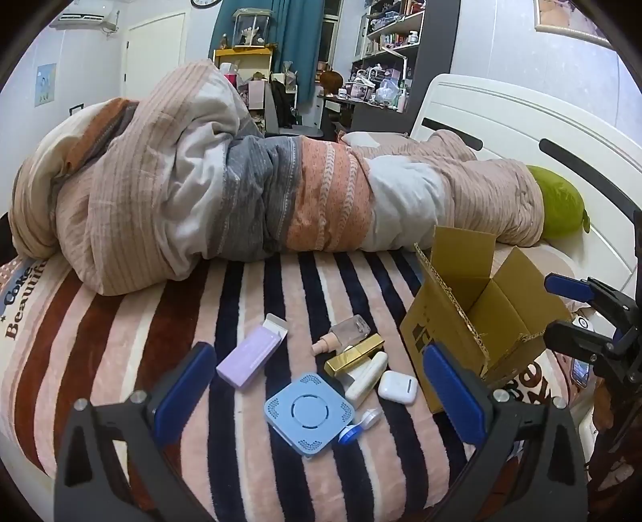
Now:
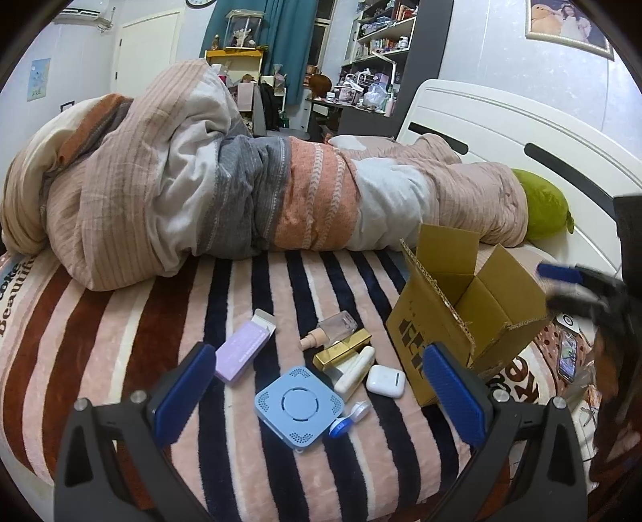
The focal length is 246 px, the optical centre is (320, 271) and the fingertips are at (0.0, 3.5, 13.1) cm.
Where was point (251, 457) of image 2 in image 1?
[259, 463]
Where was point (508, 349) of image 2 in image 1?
[523, 356]
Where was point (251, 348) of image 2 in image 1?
[262, 354]
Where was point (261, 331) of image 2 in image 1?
[272, 337]
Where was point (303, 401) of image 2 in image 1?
[313, 408]
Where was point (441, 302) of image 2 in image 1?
[455, 312]
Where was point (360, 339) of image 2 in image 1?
[373, 344]
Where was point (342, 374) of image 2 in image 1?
[354, 381]
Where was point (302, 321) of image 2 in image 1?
[314, 326]
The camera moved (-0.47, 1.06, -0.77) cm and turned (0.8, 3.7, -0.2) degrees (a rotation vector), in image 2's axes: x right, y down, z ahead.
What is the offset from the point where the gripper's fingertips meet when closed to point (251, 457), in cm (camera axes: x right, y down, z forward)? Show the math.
Same point in image 1: (259, 463)
Lens distortion: too large to triangulate
Depth ≈ 20.3 cm
Right of the camera ≈ -7.5 cm
Down from the camera ≈ 20.1 cm
From the fingertips = (right, down, depth) − fingertips = (-7.5, 20.1, 20.3) − (0.0, 3.5, 13.1) = (-7.5, 16.6, 7.2) cm
Between the fingers? no
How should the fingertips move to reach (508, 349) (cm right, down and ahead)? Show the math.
Same point in image 1: (523, 356)
Lens distortion: too large to triangulate
Depth ≈ 21.1 cm
Right of the camera ≈ 21.5 cm
Down from the camera ≈ 9.0 cm
From the fingertips = (right, down, depth) − fingertips = (21.5, 9.0, 21.1) − (0.0, 3.5, 13.1) = (21.5, 5.5, 8.0) cm
Between the fingers? no
